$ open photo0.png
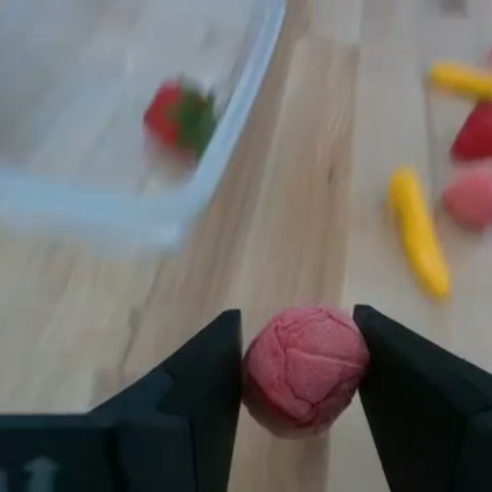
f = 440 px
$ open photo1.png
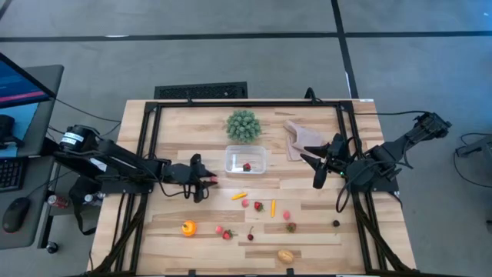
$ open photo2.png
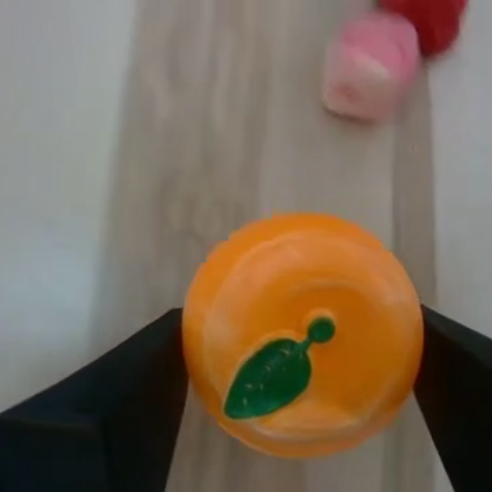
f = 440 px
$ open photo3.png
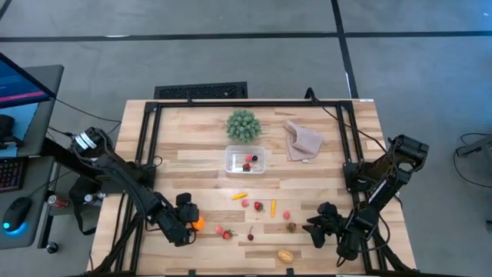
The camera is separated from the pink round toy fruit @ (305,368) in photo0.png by eight centimetres.
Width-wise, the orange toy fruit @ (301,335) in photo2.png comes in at five centimetres.
